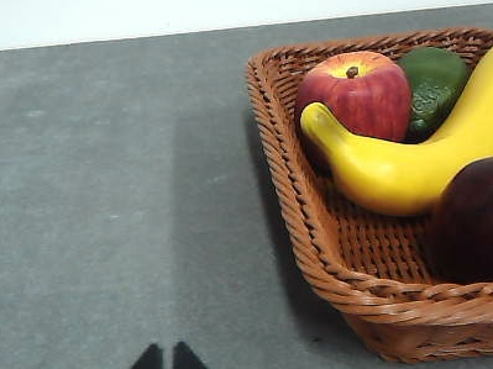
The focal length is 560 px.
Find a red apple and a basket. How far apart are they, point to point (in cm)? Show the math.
Red apple: at (363, 88), depth ≈ 32.6 cm
Basket: at (361, 258), depth ≈ 29.9 cm
Gap across the image ≈ 9.8 cm
Depth gap = 32.6 - 29.9 = 2.7 cm
Distance = √(gap across the image² + depth gap²) = √(9.8² + 2.7²) = 10.2 cm
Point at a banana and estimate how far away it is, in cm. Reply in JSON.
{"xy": [391, 178], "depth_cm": 29.2}
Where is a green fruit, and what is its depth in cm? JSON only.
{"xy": [435, 70], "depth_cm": 36.7}
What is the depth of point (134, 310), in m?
0.298
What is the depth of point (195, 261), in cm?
32.8
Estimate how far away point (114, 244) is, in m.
0.348
